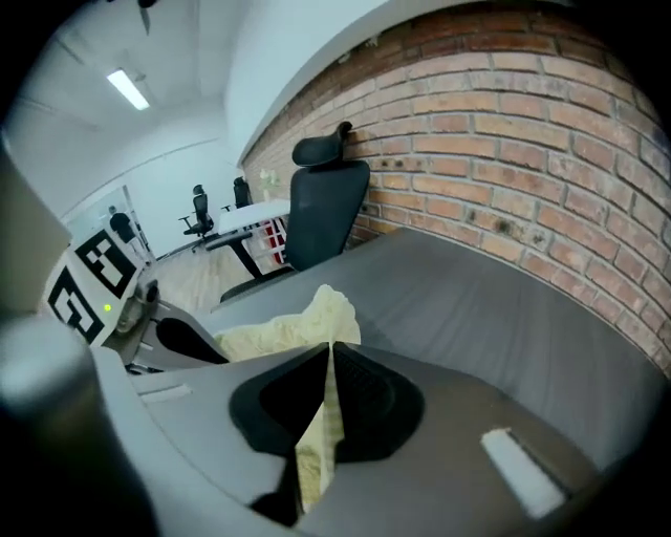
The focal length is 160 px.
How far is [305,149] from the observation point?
612mm

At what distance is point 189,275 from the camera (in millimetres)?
1865

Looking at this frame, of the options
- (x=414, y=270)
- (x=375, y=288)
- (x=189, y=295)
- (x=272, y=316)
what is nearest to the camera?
(x=272, y=316)

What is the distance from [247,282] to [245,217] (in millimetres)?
465

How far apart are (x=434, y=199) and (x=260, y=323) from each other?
539 mm

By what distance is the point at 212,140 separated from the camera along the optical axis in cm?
221.0

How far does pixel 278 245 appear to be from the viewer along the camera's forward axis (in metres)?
1.07

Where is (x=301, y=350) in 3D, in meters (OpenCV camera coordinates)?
(-0.021, 0.056, 0.095)

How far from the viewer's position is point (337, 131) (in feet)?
1.48

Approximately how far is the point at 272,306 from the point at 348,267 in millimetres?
179

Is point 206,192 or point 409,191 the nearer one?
point 409,191

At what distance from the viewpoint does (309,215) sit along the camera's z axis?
2.281 feet

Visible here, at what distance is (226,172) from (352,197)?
359.7 centimetres

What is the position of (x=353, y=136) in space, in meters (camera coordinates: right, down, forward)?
(0.082, -0.512, 0.536)

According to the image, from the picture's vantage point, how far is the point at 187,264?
7.098ft

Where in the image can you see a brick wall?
(524,136)

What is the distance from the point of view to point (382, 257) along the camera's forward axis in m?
0.38

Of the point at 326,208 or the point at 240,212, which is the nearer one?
the point at 326,208
